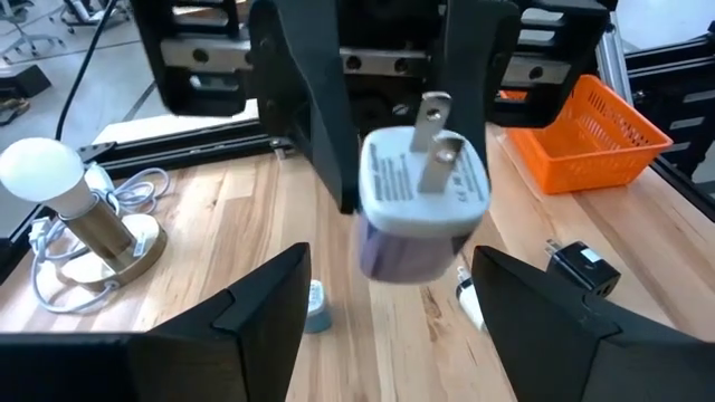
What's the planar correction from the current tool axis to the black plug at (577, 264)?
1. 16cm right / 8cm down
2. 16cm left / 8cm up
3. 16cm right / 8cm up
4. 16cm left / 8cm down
1.
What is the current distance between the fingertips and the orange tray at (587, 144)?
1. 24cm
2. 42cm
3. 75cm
2.
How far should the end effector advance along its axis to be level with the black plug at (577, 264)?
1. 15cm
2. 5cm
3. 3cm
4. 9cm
1.
